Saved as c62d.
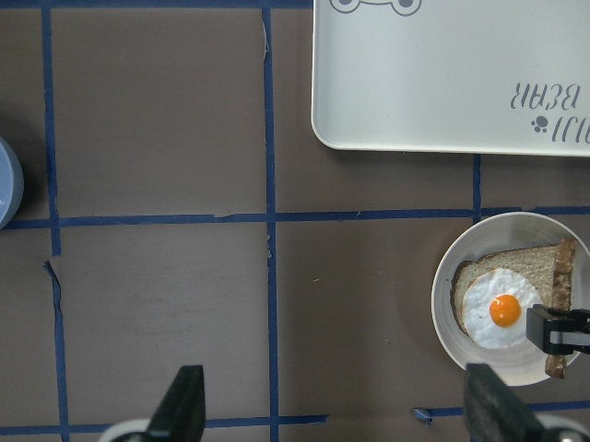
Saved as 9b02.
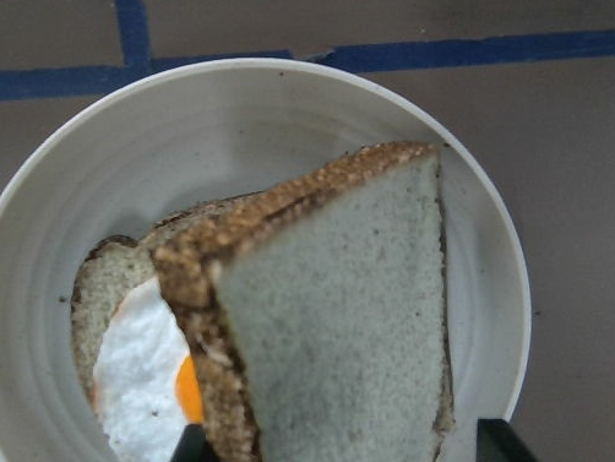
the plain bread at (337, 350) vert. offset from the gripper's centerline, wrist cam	Up by 0.03 meters.
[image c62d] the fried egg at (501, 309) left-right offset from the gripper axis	Right by 0.21 meters.
